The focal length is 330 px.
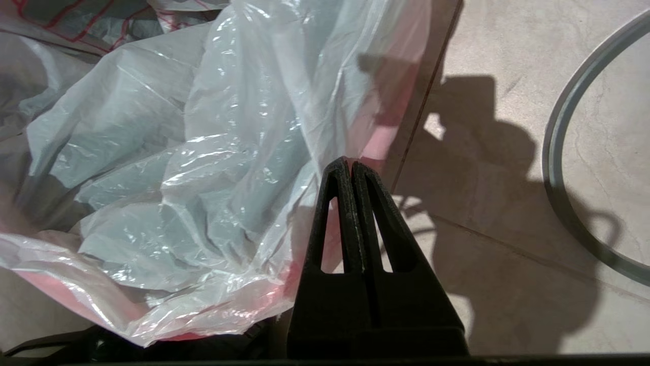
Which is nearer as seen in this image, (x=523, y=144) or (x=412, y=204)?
(x=523, y=144)

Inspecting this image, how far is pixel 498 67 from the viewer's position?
31.5 centimetres

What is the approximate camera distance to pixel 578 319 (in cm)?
32.7

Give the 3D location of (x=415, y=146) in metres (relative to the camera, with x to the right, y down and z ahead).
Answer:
(0.098, -0.042, 0.360)

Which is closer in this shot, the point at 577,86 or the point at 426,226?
the point at 577,86

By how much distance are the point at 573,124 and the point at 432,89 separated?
0.132 meters

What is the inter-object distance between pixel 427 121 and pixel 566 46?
0.444 ft

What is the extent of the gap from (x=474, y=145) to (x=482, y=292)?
0.162m

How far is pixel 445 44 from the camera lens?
32.9 cm

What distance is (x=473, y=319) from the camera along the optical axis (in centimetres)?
36.6

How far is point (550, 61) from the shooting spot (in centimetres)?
29.8

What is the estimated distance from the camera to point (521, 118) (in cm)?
31.6

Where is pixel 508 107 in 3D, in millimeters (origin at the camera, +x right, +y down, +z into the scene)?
(178, -75, 318)

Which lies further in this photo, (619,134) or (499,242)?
(499,242)

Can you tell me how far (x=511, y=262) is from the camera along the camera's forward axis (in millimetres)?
342

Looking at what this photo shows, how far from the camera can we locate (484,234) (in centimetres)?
34.9

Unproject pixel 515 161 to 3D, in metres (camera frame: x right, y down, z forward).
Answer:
(0.189, -0.023, 0.325)

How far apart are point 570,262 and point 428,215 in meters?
0.141

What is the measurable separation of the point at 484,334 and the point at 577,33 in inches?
12.34

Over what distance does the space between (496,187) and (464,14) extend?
0.174 meters

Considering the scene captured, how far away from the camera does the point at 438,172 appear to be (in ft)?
1.167
